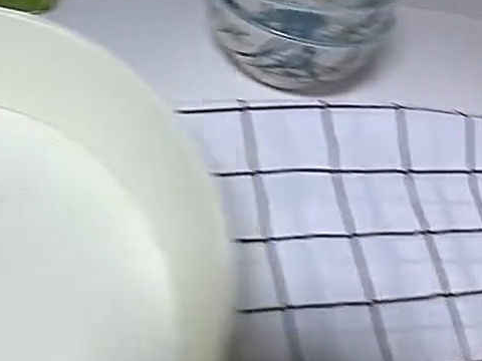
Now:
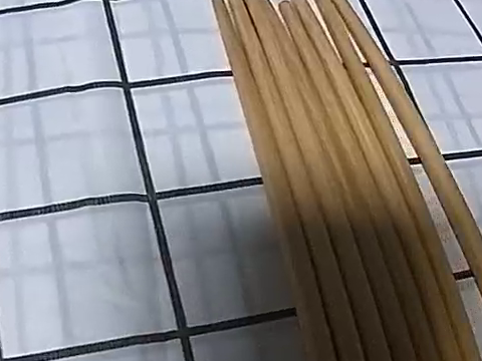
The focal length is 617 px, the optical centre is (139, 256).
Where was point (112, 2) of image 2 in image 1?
[452, 299]
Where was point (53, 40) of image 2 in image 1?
[427, 328]
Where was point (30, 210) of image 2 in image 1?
out of view
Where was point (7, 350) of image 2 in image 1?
out of view
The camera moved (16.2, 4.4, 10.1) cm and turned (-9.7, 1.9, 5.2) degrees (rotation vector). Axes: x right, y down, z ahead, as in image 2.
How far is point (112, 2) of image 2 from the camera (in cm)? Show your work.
In image 1: (452, 299)
Lens distortion: too large to triangulate
Depth by eye ≈ 19.5 cm
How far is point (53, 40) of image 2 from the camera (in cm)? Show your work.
In image 1: (427, 328)
Lens distortion: too large to triangulate
Depth by eye ≈ 18.7 cm
